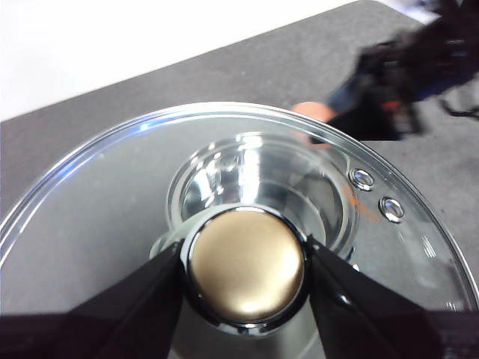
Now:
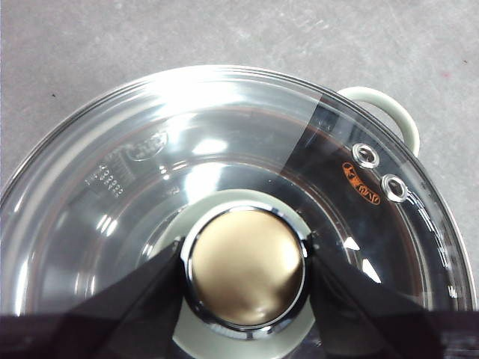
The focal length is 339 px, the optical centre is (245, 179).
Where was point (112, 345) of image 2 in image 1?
on the gripper
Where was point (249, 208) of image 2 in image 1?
moved
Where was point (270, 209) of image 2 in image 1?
moved
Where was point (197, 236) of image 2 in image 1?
moved
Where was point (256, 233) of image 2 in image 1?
moved
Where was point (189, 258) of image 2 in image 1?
moved
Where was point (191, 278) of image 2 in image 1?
moved
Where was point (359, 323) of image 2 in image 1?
on the gripper
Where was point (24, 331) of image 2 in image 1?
on the gripper
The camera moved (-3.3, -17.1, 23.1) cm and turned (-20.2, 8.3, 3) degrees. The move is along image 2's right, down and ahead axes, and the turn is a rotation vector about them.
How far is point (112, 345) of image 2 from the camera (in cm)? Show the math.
Match in image 1: it moves with the camera, so can't triangulate
Depth ≈ 6.9 cm
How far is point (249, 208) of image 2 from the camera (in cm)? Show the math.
Match in image 1: it moved, so can't triangulate
Depth ≈ 11.4 cm
